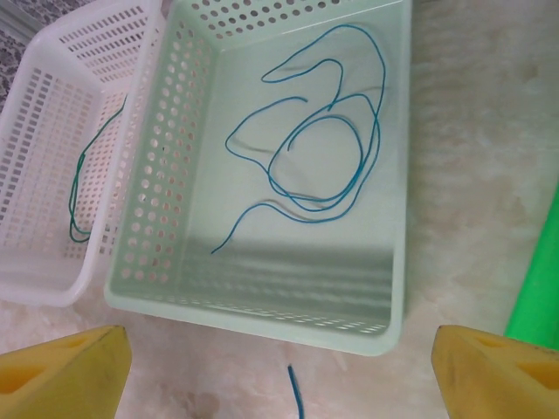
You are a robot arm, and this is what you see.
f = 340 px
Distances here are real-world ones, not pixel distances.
> Distance between point [153, 296] and point [486, 154] please
A rough figure will do. Answer in a sentence.
I'd say 31 centimetres.
> What is the depth value of point [123, 156]? A rough figure will do. Answer in a sentence.
The depth is 31 centimetres.
> Estimate, in the real 3D scene, the distance from point [123, 156] to point [294, 302]. A rough figure will do. Tell me briefly.
20 centimetres or so.
> 10 centimetres — is point [489, 360] closer than that to the camera?
yes
> Estimate the distance from the camera to point [294, 302]. A rough figure will do. Answer in a sentence.
I'd estimate 30 centimetres.
> Please verify whether the lens is less than 20 centimetres from point [153, 296].
no
> How far into the scene is point [519, 43], counting from the camera? A rough figure will do. Tell me briefly.
28 centimetres or so.
